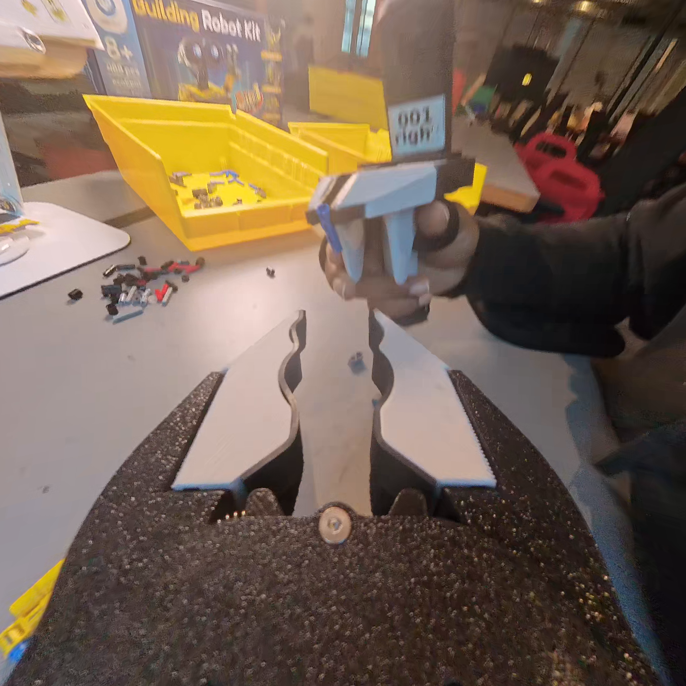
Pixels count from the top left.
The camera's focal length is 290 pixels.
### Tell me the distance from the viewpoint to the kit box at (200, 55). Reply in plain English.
I'd estimate 467 millimetres.

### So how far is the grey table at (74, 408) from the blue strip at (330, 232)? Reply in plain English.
Roughly 213 millimetres in a straight line.

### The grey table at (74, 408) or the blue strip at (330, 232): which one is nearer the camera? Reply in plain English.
It's the blue strip.

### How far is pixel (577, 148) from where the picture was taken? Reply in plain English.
It's about 3694 millimetres away.

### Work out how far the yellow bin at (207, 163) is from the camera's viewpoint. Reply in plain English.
That's 535 millimetres.

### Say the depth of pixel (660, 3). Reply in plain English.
3364 millimetres.

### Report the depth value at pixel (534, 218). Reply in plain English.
865 millimetres, roughly.

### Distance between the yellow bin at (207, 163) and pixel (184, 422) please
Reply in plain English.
616 millimetres or so.

